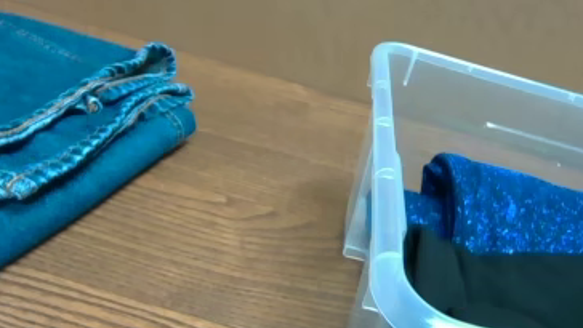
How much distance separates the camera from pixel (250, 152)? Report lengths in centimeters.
Roughly 46.9 cm from the viewpoint.
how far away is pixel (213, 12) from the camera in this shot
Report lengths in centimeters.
That's 61.4 cm.
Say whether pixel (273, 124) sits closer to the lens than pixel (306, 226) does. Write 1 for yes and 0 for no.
0
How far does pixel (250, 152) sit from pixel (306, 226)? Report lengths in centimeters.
Close to 10.4 cm.
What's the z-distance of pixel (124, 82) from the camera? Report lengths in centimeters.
Its depth is about 41.8 cm.
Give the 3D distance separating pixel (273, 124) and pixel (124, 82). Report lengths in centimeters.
That's roughly 15.9 cm.
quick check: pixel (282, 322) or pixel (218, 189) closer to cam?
Pixel (282, 322) sits closer.
